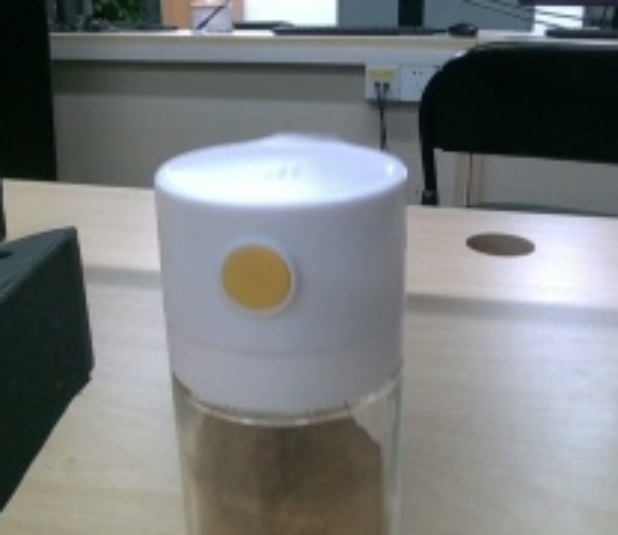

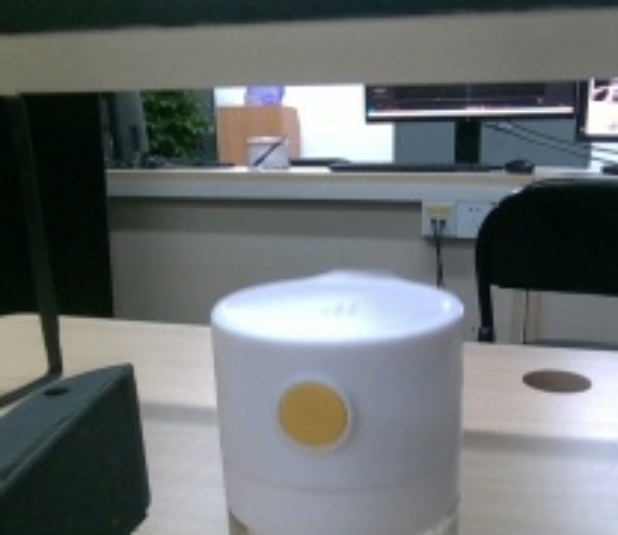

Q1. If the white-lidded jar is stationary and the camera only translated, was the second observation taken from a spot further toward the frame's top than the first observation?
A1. yes

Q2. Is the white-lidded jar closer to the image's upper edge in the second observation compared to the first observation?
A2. no

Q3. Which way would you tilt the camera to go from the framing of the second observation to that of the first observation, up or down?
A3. down

